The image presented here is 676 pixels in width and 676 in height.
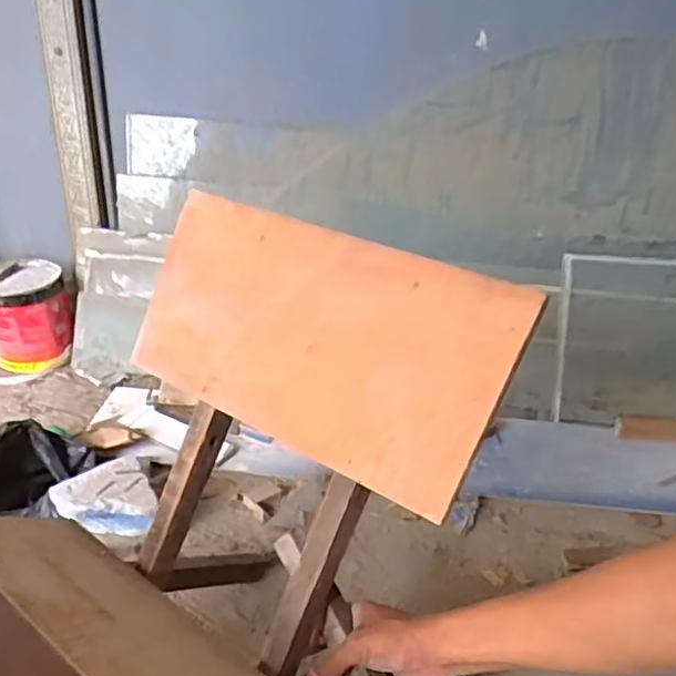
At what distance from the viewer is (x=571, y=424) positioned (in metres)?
1.178

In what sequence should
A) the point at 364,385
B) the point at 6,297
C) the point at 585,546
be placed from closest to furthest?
the point at 364,385
the point at 585,546
the point at 6,297

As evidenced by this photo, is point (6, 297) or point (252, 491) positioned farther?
point (6, 297)

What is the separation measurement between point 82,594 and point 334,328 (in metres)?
0.301

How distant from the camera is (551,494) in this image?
102.8 centimetres

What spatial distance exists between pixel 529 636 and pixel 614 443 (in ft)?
2.487

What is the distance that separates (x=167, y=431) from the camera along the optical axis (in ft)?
3.425

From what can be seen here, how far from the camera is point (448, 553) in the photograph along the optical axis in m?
0.886

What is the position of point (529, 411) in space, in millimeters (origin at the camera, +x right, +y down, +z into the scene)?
(340, 144, 1221)

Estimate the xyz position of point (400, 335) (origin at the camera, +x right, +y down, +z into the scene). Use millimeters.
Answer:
(47, 4, 533)

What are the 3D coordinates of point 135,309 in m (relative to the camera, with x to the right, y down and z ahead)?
(-0.364, -0.038, 1.234)

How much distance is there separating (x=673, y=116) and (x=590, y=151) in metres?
0.159

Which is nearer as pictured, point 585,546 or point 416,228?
point 585,546

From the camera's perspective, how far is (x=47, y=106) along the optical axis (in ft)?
3.982

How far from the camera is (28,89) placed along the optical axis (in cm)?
120.7

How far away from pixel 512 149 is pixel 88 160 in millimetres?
738

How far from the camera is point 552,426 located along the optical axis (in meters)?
1.174

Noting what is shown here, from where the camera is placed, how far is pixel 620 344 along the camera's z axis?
125.9 centimetres

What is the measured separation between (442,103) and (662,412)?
2.135ft

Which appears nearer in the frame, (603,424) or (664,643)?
(664,643)

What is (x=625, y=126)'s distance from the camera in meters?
1.276

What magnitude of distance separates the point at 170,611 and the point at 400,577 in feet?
1.228

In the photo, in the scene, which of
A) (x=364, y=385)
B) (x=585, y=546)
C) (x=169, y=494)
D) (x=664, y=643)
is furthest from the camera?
(x=585, y=546)
